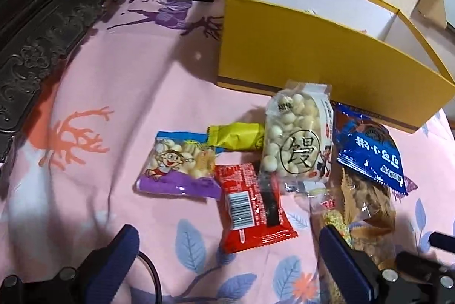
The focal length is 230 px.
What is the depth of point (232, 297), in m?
0.173
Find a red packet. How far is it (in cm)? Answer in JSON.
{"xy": [258, 218], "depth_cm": 18.7}
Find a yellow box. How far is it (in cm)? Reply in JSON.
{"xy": [291, 24], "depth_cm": 18.3}
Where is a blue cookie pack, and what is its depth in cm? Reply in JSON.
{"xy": [366, 147], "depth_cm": 21.4}
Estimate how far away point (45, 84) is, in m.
0.191
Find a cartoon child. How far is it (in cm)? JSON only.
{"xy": [170, 160], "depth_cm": 20.3}
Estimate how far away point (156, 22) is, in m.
0.336
